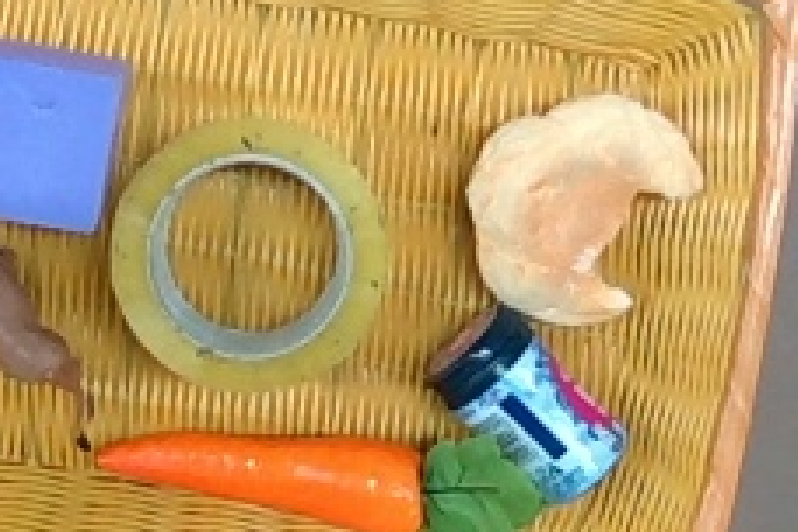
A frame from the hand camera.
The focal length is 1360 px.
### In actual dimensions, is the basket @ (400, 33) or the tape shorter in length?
tape

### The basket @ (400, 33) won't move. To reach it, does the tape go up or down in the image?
up

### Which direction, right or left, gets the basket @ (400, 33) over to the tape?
left

